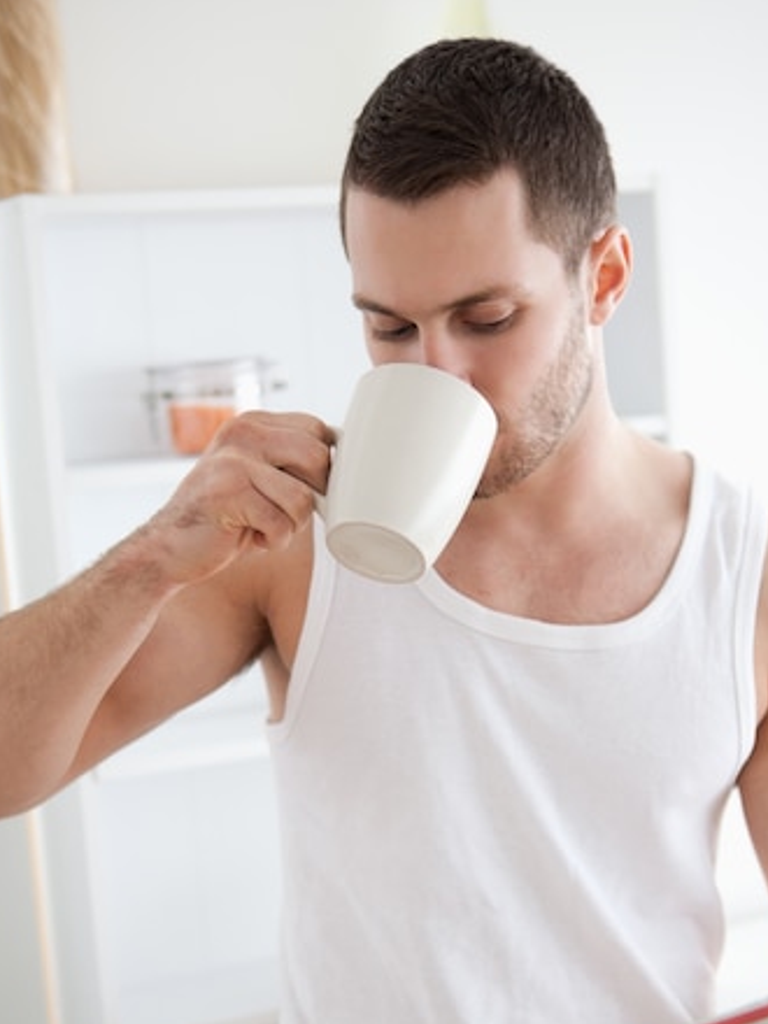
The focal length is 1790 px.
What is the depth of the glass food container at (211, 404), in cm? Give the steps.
Edges: (145, 388), (284, 388)
Actual span ≈ 15.9 cm
Span in pixels = 284 - 145 = 139 px
Distance = focal length × actual span / span in pixels = 1790 × 15.9 / 139 = 204.8 cm
